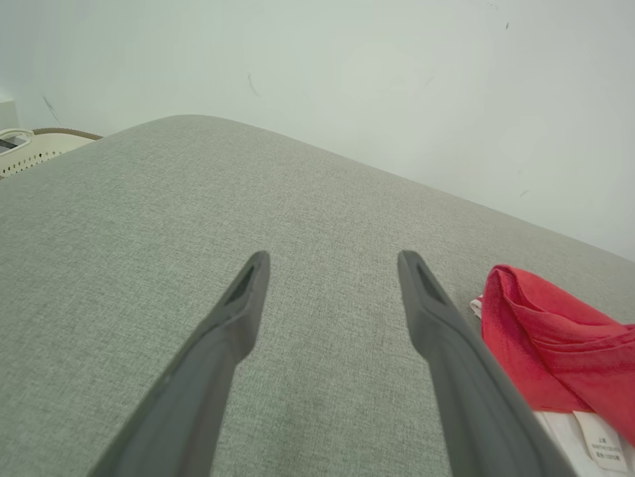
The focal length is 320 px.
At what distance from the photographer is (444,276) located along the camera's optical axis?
261 mm

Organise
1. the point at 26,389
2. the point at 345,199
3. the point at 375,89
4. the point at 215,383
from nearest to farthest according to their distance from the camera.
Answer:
the point at 215,383, the point at 26,389, the point at 345,199, the point at 375,89

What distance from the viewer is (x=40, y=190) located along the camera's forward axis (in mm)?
250

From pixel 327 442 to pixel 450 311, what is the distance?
4.57 inches

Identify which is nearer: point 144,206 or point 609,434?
point 609,434

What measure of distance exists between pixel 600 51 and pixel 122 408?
2.448ft

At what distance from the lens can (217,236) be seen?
0.782 ft

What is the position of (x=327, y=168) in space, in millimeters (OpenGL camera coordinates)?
(12, 84, -390)

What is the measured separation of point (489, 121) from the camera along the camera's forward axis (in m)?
0.565

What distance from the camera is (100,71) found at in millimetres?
643

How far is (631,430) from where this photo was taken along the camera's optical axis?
0.159 metres

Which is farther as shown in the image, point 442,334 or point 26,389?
point 26,389

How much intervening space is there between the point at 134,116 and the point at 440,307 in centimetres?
77.1

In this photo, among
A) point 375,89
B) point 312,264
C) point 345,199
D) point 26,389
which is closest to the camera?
point 26,389

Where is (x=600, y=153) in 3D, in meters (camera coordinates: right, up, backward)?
(0.513, 0.155, -0.550)

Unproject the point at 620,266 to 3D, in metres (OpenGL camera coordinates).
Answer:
(0.413, -0.038, -0.405)

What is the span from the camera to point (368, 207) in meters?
0.328

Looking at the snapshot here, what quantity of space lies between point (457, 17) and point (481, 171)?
26.2cm

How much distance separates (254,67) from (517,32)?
1.458 feet

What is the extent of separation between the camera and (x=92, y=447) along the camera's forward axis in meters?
0.131

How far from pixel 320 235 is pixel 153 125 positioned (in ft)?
0.960

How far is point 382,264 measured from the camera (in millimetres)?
255
